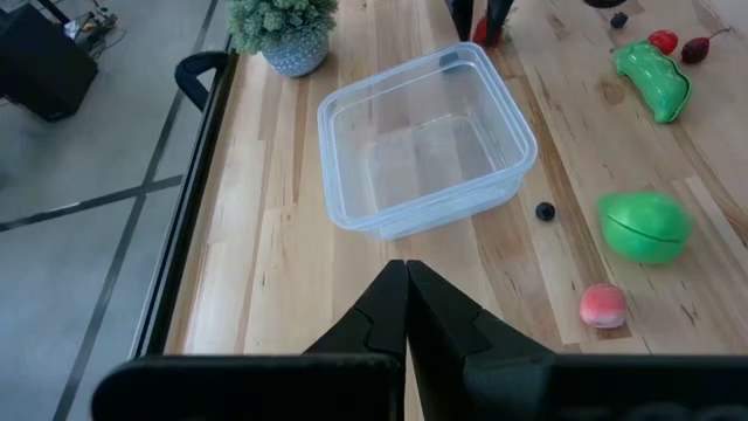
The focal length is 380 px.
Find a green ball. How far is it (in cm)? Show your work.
Location: (645, 220)
Edges: (644, 192), (644, 262)
Apparent size = 262 - 192 = 70 px
True size ≈ 4.7 cm
Distance from the camera = focal length · true size / apparent size = 380 · 4.7 / 70 = 25.5 cm
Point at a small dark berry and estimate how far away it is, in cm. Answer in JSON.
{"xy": [544, 211], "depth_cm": 30.7}
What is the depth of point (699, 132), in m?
0.302
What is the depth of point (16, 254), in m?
2.267
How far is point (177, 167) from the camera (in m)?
2.168
